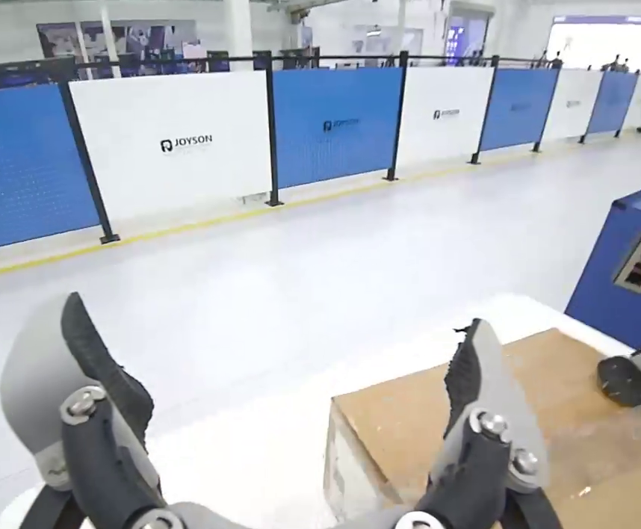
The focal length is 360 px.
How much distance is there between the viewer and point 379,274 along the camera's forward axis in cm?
223.5

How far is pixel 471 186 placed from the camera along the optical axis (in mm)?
3900

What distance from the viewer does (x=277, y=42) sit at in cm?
764.5

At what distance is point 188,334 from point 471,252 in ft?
6.29

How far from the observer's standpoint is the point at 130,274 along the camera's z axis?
7.040ft

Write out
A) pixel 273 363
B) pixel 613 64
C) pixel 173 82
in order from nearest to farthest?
pixel 273 363 < pixel 173 82 < pixel 613 64

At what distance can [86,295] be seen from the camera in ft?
6.27

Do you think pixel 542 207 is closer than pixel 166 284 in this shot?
No

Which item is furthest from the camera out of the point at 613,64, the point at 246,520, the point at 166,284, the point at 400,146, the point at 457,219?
the point at 613,64

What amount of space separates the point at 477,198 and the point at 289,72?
6.735 ft

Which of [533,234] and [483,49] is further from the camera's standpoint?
[483,49]

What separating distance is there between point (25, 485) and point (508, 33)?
1055.2 cm

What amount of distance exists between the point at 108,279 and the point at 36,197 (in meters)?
0.83

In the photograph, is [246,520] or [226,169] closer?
[246,520]

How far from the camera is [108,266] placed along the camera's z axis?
2.23 m

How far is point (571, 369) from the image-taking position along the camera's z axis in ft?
1.29

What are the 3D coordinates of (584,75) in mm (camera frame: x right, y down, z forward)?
(3614, -2584, 5273)

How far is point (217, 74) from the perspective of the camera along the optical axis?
263.1 centimetres

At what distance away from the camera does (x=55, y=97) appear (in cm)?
212.7

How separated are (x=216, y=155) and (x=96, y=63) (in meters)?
0.96

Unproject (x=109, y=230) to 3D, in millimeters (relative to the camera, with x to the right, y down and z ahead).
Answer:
(-1567, -263, 2552)

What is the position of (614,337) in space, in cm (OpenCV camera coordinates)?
(77.3, 18.9, 96.4)

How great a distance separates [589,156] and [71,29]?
8.50 m
